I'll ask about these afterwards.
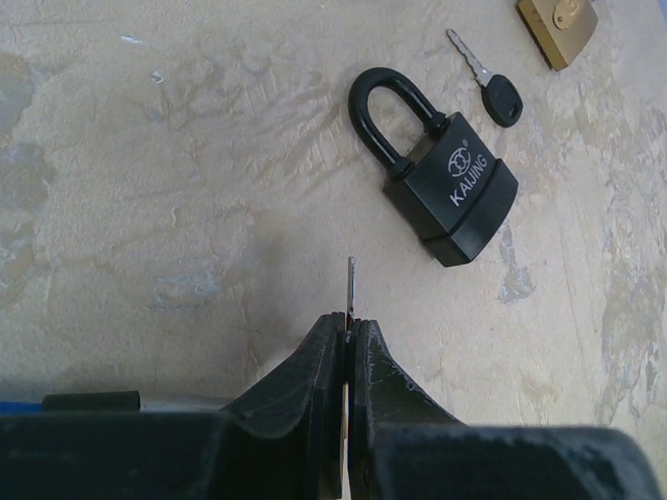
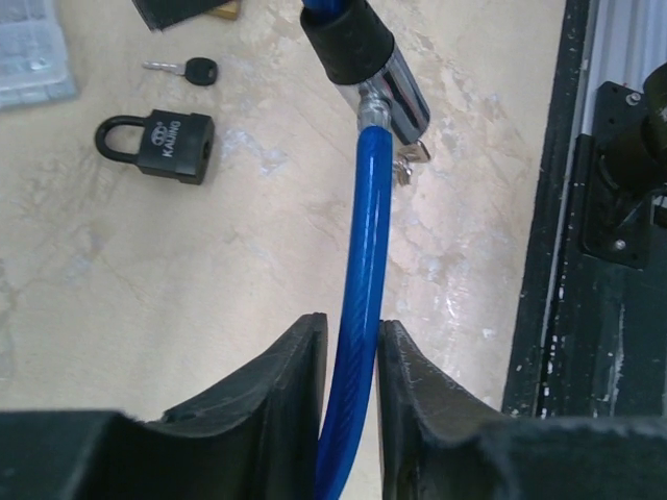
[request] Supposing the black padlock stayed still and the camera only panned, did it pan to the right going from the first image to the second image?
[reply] Yes.
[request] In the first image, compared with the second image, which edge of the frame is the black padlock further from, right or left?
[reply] Left.
